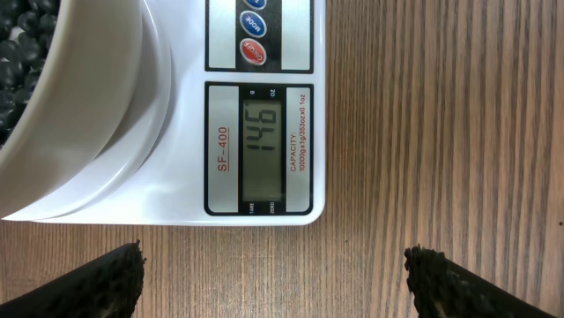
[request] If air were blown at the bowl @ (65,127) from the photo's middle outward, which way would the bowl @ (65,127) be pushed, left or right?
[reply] left
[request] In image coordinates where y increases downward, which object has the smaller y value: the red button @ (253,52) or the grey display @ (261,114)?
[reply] the red button
